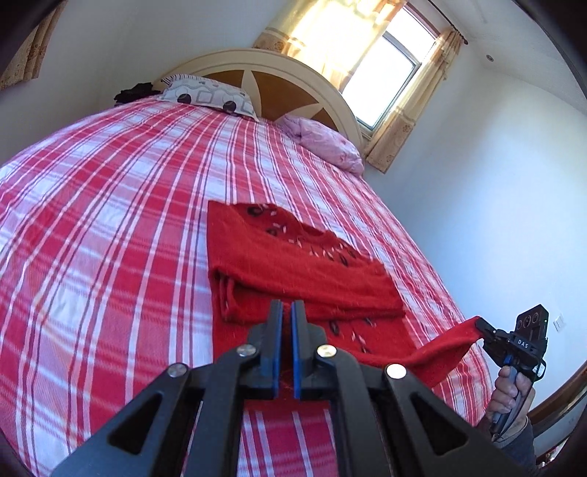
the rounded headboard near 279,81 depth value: 1.225 m
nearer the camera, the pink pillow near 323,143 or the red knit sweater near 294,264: The red knit sweater
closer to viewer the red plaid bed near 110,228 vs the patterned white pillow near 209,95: The red plaid bed
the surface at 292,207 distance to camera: 0.518 m
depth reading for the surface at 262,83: 1.225 m
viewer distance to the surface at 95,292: 0.165 m
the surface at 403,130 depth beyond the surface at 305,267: 1.156 m
